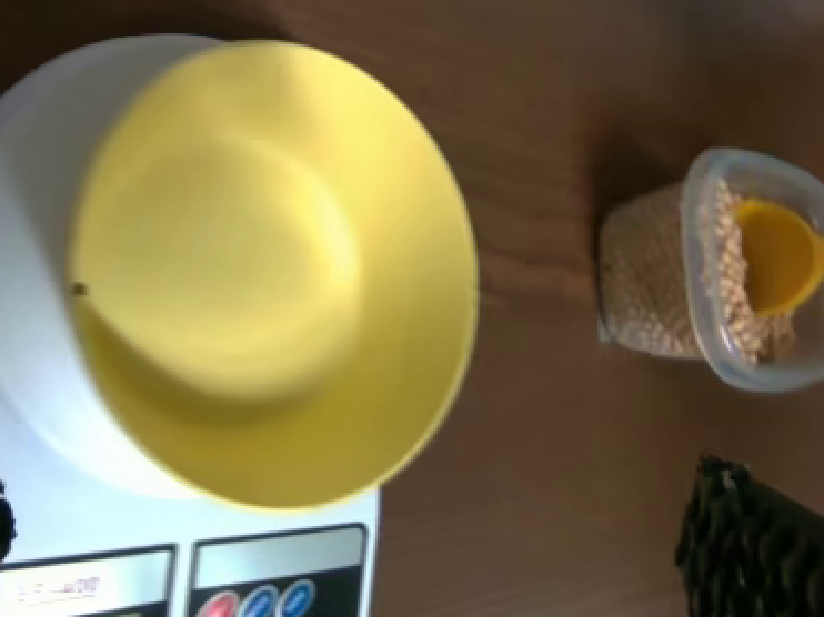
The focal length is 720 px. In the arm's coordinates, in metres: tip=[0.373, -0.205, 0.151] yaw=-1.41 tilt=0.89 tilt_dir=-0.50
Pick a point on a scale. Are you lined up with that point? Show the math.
Scale: at (143, 573)
Where the gripper would land if it went straight down: (61, 453)
Offset right in the picture ~ 0.031 m
Offset up in the picture ~ -0.036 m
Picture right, in the arm's axes = (cos(yaw), sin(yaw)) = (cos(-1.41), sin(-1.41)) = (0.160, -0.987)
Picture up, in the arm's axes = (-sin(yaw), cos(yaw)) = (0.987, 0.160)
Move = offset right * picture right + offset up * picture up = 0.031 * (0.160, -0.987) + (-0.036) * (0.987, 0.160) = (-0.031, -0.036) m
Target = tip + move = (0.373, -0.205) + (-0.031, -0.036) = (0.342, -0.241) m
Length of the move = sqrt((-0.031)**2 + (-0.036)**2) = 0.048 m
Lined up (within 0.02 m)? 0.048 >= 0.02, so no
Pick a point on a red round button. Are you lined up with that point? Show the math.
Red round button: at (218, 611)
Where the gripper would land if it went straight down: (61, 453)
Offset right in the picture ~ 0.057 m
Offset up in the picture ~ -0.051 m
Picture right, in the arm's axes = (cos(yaw), sin(yaw)) = (cos(-1.41), sin(-1.41)) = (0.160, -0.987)
Picture up, in the arm's axes = (-sin(yaw), cos(yaw)) = (0.987, 0.160)
Move = offset right * picture right + offset up * picture up = 0.057 * (0.160, -0.987) + (-0.051) * (0.987, 0.160) = (-0.041, -0.064) m
Target = tip + move = (0.373, -0.205) + (-0.041, -0.064) = (0.332, -0.269) m
Length of the move = sqrt((-0.041)**2 + (-0.064)**2) = 0.076 m
Lined up (within 0.02 m)? 0.076 >= 0.02, so no
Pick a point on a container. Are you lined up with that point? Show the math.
Container: at (662, 245)
Where the gripper would land if it went straight down: (61, 453)
Offset right in the picture ~ 0.277 m
Offset up in the picture ~ 0.094 m
Picture right, in the arm's axes = (cos(yaw), sin(yaw)) = (cos(-1.41), sin(-1.41)) = (0.160, -0.987)
Picture up, in the arm's axes = (-sin(yaw), cos(yaw)) = (0.987, 0.160)
Move = offset right * picture right + offset up * picture up = 0.277 * (0.160, -0.987) + 0.094 * (0.987, 0.160) = (0.137, -0.258) m
Target = tip + move = (0.373, -0.205) + (0.137, -0.258) = (0.510, -0.463) m
Length of the move = sqrt(0.137**2 + (-0.258)**2) = 0.292 m
Lined up (within 0.02 m)? 0.292 >= 0.02, so no
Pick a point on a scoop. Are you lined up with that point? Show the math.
Scoop: at (789, 256)
Where the gripper would land if it went straight down: (61, 453)
Offset right in the picture ~ 0.370 m
Offset up in the picture ~ 0.098 m
Picture right, in the arm's axes = (cos(yaw), sin(yaw)) = (cos(-1.41), sin(-1.41)) = (0.160, -0.987)
Picture up, in the arm's axes = (-sin(yaw), cos(yaw)) = (0.987, 0.160)
Move = offset right * picture right + offset up * picture up = 0.370 * (0.160, -0.987) + 0.098 * (0.987, 0.160) = (0.156, -0.350) m
Target = tip + move = (0.373, -0.205) + (0.156, -0.350) = (0.529, -0.555) m
Length of the move = sqrt(0.156**2 + (-0.350)**2) = 0.383 m
Lined up (within 0.02 m)? 0.383 >= 0.02, so no
